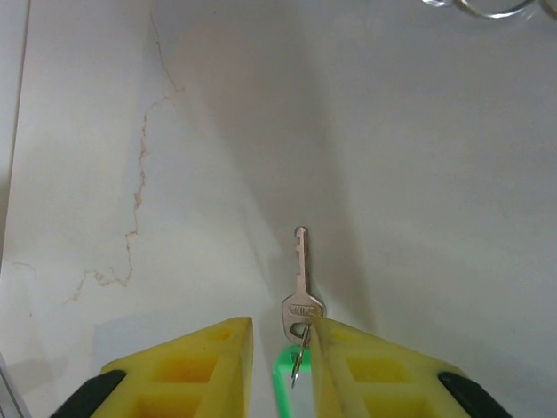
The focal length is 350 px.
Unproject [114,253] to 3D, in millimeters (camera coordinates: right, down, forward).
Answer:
(-86, 23, 181)

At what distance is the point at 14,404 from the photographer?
0.28 m

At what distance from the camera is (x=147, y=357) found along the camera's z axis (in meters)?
0.07

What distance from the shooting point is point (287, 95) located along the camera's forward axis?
0.370 feet

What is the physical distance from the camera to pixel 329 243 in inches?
4.03

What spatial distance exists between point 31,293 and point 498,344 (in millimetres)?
297

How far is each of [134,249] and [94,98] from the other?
0.311 ft

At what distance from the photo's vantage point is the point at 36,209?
0.829 feet

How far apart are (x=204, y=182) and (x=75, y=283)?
0.432ft

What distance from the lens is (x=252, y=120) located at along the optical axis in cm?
12.2

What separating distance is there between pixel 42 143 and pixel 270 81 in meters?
0.21

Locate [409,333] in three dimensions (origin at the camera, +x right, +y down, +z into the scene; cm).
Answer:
(3.3, 3.1, 8.8)

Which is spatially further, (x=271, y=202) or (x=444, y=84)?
(x=271, y=202)

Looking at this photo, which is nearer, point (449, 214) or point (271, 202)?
point (449, 214)

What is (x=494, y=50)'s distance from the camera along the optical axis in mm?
77

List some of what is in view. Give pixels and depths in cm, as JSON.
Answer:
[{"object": "small silver key", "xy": [302, 277], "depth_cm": 10.7}]

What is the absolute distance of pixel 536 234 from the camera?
0.07 metres

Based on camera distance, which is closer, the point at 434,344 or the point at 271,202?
the point at 434,344
